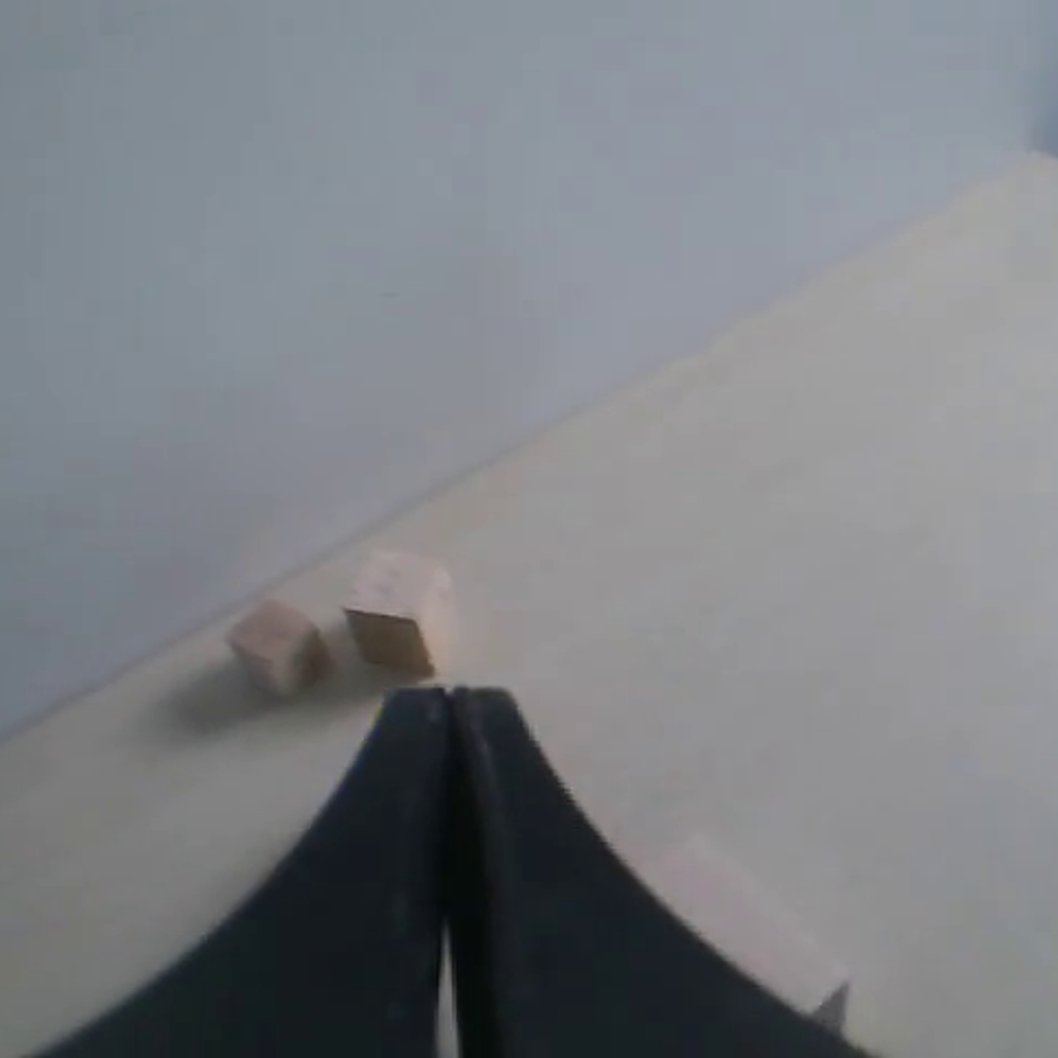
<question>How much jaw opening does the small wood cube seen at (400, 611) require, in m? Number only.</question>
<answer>0.069</answer>
